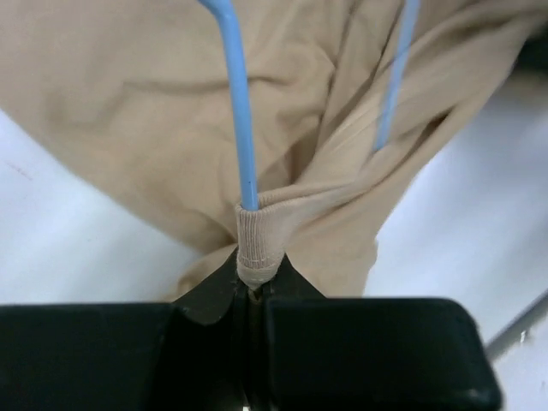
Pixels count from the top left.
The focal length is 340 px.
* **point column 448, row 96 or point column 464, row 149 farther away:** point column 464, row 149
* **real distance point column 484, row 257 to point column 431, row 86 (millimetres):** 152
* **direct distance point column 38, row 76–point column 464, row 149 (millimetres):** 290
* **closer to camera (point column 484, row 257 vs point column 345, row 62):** point column 345, row 62
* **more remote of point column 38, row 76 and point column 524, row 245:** point column 524, row 245
